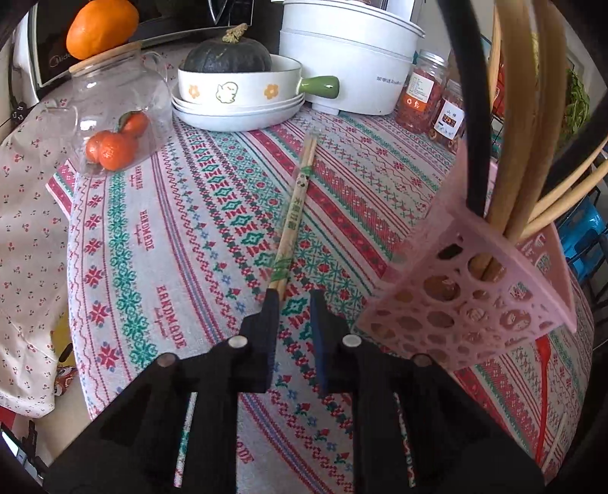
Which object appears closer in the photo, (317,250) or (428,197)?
(317,250)

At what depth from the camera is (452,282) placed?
0.222ft

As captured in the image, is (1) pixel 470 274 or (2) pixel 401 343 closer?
(1) pixel 470 274

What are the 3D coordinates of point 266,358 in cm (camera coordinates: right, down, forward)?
(-0.9, 4.2, 7.3)

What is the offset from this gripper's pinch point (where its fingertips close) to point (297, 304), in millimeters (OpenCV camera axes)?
(3, 3, 1)

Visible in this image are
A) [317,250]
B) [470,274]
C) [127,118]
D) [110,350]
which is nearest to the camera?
[470,274]

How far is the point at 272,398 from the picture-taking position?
0.321 ft

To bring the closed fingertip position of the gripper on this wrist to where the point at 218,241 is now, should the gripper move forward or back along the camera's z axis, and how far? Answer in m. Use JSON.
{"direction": "forward", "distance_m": 0.019}

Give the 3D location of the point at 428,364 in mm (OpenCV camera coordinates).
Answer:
(47, 43, 62)

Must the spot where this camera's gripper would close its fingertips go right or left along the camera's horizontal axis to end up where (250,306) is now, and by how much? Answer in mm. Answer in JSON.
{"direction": "left", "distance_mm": 24}

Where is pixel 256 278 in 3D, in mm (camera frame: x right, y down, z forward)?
(-22, 24, 138)

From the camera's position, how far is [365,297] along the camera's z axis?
142 millimetres

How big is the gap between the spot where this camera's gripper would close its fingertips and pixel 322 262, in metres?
0.034

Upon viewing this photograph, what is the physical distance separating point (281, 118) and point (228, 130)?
2.42 inches

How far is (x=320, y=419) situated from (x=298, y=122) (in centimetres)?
30.4

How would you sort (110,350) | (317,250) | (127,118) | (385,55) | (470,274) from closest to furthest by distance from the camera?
(470,274)
(110,350)
(317,250)
(127,118)
(385,55)

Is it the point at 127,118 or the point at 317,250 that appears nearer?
the point at 317,250

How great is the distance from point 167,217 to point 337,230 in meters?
0.128

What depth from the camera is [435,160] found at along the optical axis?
0.280 metres

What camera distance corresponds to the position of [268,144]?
0.757ft

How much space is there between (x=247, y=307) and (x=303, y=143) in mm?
191

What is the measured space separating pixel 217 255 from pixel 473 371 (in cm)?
19.9

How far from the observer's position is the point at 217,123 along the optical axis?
21.4cm

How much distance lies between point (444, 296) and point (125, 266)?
177 mm

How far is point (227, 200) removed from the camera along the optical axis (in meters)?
0.176

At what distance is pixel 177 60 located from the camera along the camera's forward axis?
0.304 meters

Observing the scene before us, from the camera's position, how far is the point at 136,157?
193 millimetres
